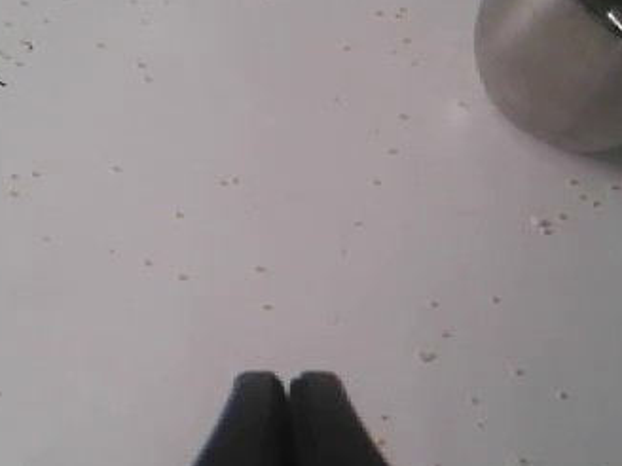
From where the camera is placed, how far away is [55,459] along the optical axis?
10.17 inches

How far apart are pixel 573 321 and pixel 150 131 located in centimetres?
14.5

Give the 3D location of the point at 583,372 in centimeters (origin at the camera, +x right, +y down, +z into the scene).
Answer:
(8.2, 4.2, 28.8)

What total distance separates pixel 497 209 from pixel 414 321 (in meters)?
0.048

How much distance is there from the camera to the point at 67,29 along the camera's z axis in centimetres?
30.4

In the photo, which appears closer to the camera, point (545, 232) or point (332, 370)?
point (332, 370)

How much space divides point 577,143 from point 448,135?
4.1 centimetres

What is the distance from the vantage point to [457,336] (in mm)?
287

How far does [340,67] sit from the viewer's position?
31.3cm

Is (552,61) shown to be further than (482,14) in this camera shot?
No

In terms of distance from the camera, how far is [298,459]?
0.308ft

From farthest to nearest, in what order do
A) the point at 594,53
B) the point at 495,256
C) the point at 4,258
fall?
the point at 495,256 > the point at 4,258 > the point at 594,53

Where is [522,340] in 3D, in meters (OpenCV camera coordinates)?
(0.064, 0.032, 0.289)

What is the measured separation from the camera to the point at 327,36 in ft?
1.038

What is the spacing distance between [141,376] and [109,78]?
0.098 metres

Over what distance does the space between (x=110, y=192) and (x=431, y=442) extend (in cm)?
12.2

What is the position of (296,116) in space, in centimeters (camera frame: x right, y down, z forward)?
(-0.5, -3.8, 30.5)

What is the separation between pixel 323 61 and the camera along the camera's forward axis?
1.027ft

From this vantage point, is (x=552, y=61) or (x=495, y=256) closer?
(x=552, y=61)

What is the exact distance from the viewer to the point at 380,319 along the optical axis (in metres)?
0.285

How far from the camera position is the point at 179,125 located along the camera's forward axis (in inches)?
11.72

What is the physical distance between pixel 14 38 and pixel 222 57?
68 millimetres

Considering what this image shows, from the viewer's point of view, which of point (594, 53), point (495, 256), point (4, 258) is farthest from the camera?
point (495, 256)
